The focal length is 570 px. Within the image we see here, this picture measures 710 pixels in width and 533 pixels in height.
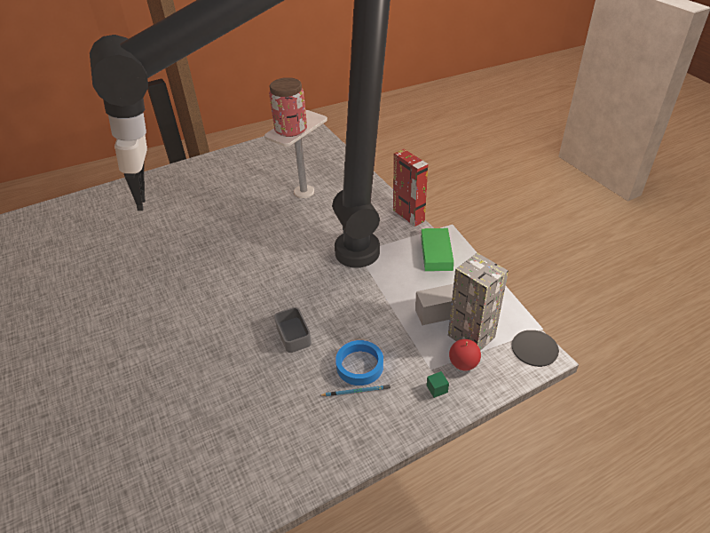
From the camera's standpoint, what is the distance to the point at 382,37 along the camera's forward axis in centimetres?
105.4

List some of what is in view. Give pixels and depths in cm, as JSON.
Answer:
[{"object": "tray", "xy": [293, 330], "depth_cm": 124.5}, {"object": "jar", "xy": [287, 107], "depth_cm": 138.2}, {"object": "cube", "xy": [437, 384], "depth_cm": 109.4}]

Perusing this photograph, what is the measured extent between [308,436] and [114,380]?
1.397ft

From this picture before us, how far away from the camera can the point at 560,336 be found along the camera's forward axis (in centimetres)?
228.1

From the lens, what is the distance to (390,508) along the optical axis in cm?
179.8

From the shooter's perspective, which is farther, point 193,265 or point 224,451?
point 193,265

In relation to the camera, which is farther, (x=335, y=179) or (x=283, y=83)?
(x=335, y=179)

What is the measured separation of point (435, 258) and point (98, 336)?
2.554 ft

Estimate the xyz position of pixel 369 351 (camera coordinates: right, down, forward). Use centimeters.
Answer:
(3.0, 17.6, 118.9)

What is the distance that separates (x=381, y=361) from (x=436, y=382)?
11.9 cm

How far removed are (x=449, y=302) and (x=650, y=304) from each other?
5.139 ft

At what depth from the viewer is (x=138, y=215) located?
1575 millimetres

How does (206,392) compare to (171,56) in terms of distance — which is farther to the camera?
(206,392)

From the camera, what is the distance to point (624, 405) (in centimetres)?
203.9

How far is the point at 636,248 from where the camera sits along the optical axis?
264.5 centimetres

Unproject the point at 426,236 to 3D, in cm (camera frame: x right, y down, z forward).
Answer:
(17.7, -7.4, 141.8)

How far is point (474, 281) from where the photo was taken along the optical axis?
3.490 feet

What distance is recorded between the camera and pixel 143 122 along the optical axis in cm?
100.7
